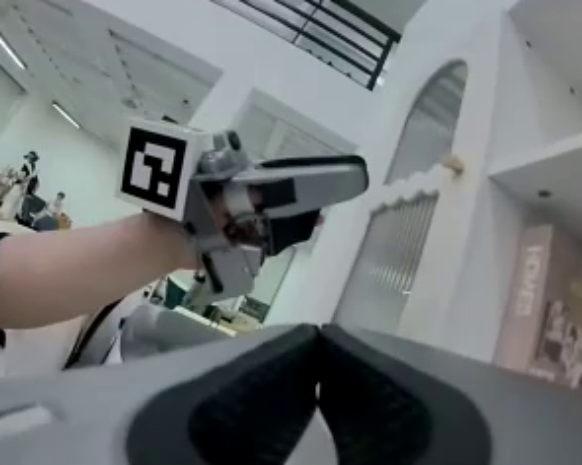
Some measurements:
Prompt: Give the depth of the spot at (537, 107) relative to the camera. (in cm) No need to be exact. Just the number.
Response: 32

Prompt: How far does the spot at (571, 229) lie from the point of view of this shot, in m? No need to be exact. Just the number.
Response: 0.28

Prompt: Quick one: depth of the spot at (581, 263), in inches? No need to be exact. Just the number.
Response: 10

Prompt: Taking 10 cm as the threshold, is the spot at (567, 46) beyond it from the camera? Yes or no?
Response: Yes.

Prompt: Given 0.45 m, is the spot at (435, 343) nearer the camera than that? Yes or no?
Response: Yes.

